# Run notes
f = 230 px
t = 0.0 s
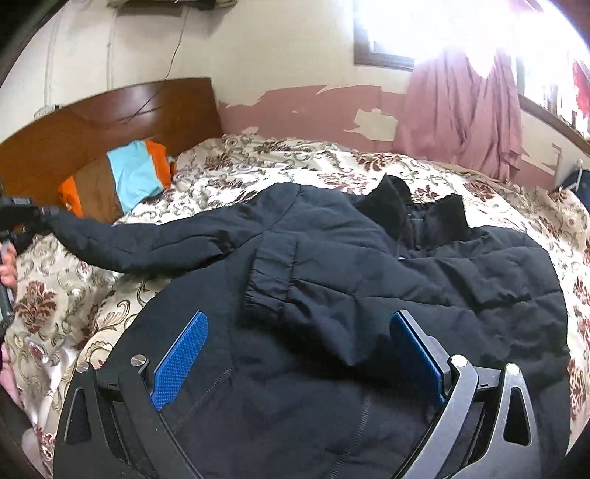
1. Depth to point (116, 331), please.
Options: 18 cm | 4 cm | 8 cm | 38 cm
18 cm
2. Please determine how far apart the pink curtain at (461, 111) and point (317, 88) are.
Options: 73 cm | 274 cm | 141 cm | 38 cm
73 cm
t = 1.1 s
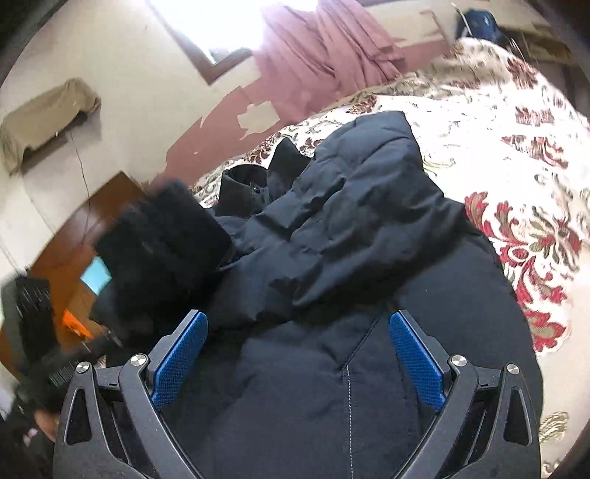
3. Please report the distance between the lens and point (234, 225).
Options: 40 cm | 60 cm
40 cm
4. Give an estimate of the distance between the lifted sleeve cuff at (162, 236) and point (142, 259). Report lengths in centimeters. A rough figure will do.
3 cm.
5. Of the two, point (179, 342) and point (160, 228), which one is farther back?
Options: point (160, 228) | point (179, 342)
point (160, 228)
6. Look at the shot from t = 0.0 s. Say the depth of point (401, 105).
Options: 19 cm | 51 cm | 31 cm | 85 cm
85 cm
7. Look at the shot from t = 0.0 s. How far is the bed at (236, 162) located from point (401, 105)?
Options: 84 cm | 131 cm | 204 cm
84 cm
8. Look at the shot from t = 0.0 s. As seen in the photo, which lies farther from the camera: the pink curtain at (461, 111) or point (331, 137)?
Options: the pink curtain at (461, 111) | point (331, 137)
point (331, 137)
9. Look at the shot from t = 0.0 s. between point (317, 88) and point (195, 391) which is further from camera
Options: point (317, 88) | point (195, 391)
point (317, 88)
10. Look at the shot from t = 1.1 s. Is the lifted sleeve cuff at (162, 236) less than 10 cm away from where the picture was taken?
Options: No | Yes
No
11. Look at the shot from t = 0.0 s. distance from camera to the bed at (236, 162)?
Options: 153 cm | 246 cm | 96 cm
96 cm
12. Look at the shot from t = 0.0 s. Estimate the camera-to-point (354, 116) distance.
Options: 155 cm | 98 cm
98 cm
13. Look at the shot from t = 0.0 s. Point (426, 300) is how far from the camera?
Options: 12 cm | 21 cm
21 cm
